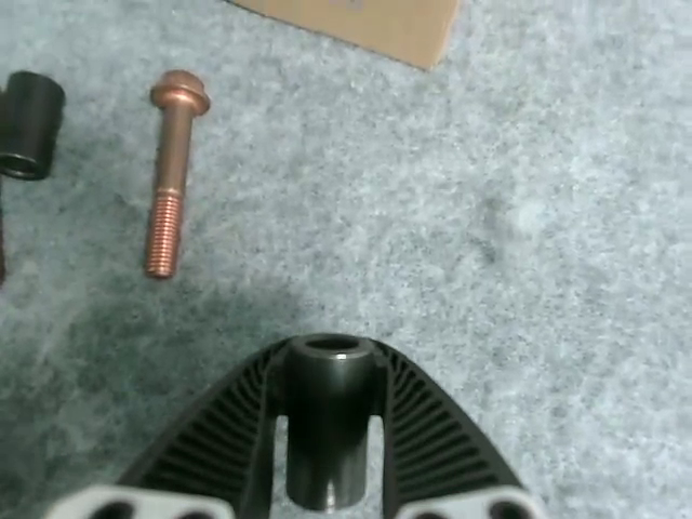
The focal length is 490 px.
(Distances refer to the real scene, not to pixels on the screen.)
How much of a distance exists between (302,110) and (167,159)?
0.05m

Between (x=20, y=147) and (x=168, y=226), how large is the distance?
54mm

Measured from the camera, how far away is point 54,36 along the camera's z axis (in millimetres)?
191

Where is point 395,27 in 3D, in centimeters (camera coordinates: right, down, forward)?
(1.3, -8.7, 18.4)

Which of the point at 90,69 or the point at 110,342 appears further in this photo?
the point at 90,69

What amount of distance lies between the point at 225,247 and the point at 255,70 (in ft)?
0.24

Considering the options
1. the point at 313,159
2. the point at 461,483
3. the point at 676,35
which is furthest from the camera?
the point at 676,35

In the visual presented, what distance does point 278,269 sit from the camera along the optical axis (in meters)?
0.17

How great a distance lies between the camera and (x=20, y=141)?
16.0 centimetres

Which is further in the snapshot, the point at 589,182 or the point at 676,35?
the point at 676,35

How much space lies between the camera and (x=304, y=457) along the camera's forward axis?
0.344 feet

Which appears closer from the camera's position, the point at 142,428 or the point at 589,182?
the point at 142,428

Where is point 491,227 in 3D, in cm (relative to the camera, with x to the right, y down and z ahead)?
(4.8, -1.2, 17.7)

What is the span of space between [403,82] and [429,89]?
11mm

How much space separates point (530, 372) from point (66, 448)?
0.14 metres

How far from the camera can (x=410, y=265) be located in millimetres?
170

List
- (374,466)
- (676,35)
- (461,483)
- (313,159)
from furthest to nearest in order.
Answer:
1. (676,35)
2. (313,159)
3. (374,466)
4. (461,483)

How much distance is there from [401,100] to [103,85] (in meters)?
0.11

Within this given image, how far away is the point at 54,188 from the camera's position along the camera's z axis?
0.558 ft

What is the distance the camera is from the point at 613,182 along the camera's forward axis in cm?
18.7

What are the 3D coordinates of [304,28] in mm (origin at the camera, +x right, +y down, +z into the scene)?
(-23, -95, 200)

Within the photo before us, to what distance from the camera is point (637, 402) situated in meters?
0.16

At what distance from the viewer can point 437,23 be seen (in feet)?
0.58
